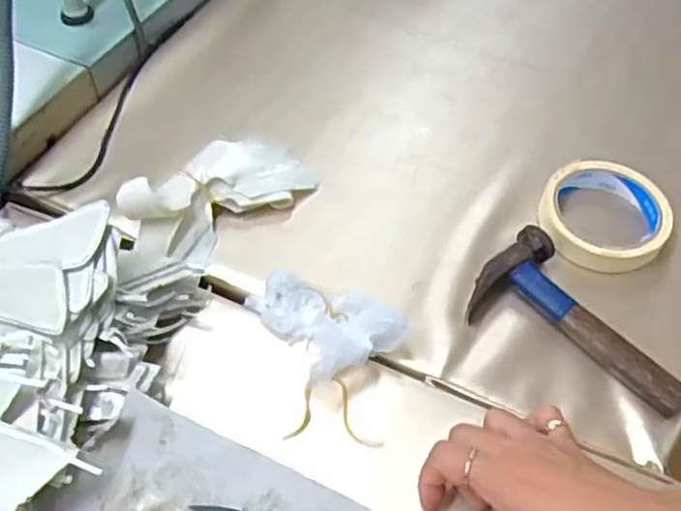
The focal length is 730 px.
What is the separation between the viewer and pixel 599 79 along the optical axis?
680 millimetres

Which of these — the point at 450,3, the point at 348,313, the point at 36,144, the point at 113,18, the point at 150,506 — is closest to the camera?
the point at 150,506

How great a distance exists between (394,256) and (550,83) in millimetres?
251

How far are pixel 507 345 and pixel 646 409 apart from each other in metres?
0.099

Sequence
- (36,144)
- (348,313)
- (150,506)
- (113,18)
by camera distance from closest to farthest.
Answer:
1. (150,506)
2. (348,313)
3. (36,144)
4. (113,18)

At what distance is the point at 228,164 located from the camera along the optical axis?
56.8 centimetres

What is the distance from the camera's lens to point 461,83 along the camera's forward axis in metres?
0.661

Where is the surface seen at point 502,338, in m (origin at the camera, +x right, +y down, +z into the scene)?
(0.115, 0.059, 0.515)

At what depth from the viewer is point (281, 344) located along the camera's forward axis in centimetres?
51.2

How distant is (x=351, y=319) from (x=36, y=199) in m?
0.273

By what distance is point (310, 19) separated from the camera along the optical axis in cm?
72.2

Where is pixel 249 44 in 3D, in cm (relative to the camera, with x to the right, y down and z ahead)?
(-8.8, -20.3, 69.8)

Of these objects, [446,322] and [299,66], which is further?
[299,66]

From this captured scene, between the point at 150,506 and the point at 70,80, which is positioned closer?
the point at 150,506

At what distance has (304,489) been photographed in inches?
16.98

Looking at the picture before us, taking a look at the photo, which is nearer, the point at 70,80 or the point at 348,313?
the point at 348,313

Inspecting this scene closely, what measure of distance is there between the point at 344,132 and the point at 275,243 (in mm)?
136

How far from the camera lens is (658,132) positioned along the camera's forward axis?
0.652 m

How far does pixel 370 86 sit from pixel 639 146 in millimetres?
243

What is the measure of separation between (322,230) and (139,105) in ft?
0.700

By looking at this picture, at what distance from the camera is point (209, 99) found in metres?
0.649

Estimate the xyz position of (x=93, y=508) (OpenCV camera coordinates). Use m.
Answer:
(-0.144, 0.148, 0.424)

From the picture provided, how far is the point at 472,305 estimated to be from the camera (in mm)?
517
